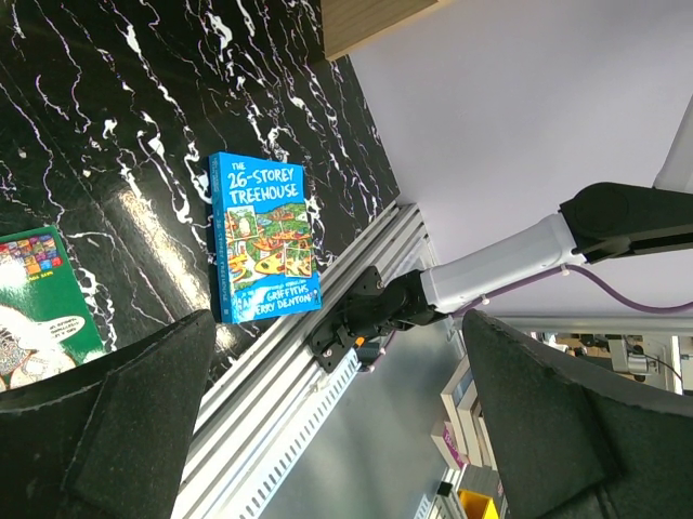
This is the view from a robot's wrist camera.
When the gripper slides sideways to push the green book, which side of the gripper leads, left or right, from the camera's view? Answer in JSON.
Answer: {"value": "left"}
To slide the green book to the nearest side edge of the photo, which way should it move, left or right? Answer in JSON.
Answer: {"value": "left"}
